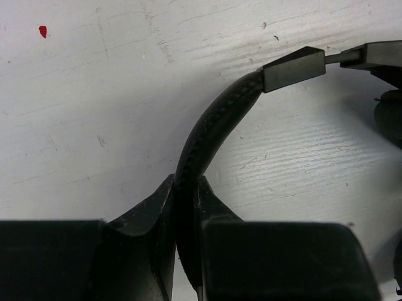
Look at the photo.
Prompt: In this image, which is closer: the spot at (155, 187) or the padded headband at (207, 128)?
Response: The padded headband at (207, 128)

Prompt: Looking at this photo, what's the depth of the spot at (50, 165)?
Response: 6.0 in

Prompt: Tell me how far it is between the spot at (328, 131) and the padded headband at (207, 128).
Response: 3.0 in

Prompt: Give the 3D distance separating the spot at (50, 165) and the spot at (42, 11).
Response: 3.4 in

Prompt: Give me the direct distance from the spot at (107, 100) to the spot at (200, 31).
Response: 2.5 in

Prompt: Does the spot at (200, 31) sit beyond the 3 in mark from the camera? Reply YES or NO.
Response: YES

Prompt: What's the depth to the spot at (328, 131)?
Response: 5.4 in

